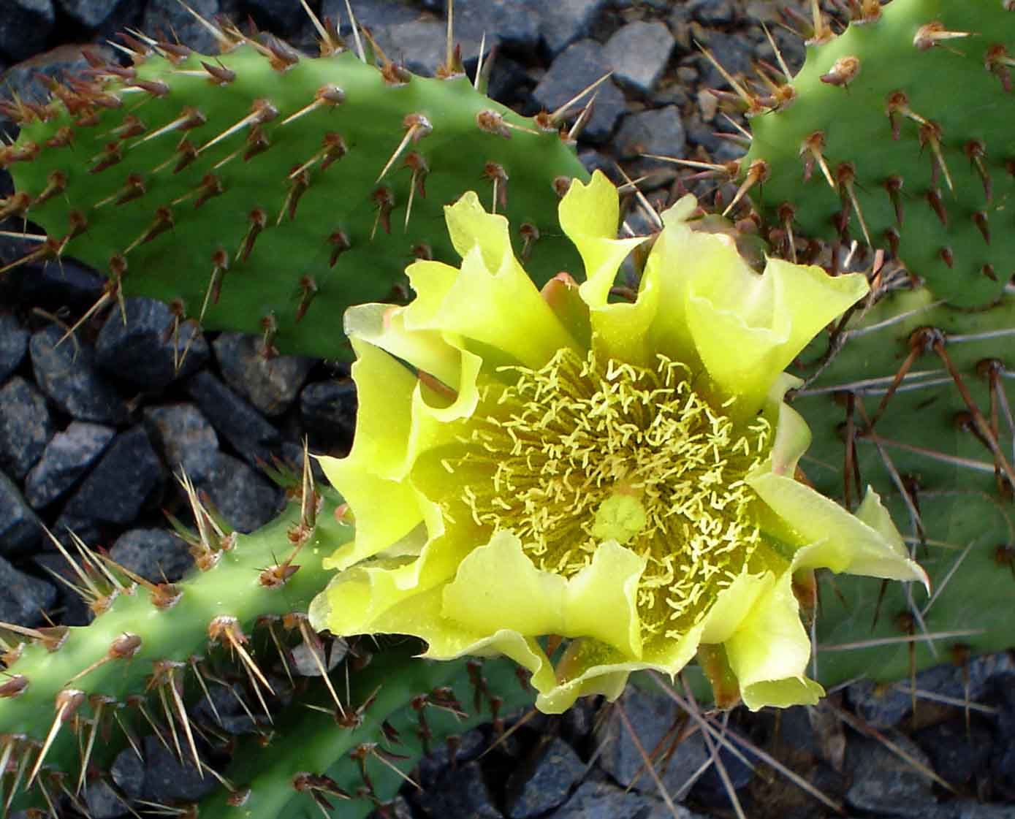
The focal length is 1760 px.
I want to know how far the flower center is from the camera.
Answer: Around 24.1 cm
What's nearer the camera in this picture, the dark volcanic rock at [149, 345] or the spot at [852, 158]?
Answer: The spot at [852, 158]
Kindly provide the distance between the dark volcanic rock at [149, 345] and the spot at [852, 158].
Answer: Around 14.0 cm
